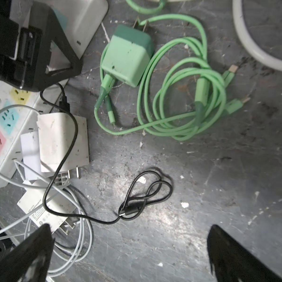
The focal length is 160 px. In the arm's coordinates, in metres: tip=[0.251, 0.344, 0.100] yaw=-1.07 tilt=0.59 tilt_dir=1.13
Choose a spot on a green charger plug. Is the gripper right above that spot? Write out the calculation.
Green charger plug: pixel (127, 56)
Where the gripper would land: (156, 191)
Error right in the picture: about -0.023 m
Error up in the picture: about 0.127 m
Picture right, in the arm's axes = (cos(yaw), sin(yaw)) = (cos(-1.07), sin(-1.07)) = (0.480, -0.877)
Picture up, in the arm's axes = (-sin(yaw), cos(yaw)) = (0.877, 0.480)
Move = error right * picture right + error up * picture up = -0.023 * (0.480, -0.877) + 0.127 * (0.877, 0.480) = (0.100, 0.081) m
Goal = tip + move = (0.251, 0.344) + (0.100, 0.081) = (0.351, 0.425) m
Length of the move = sqrt(0.100^2 + 0.081^2) = 0.129 m
Lined up (within 0.02 m)? 0.129 >= 0.02, so no
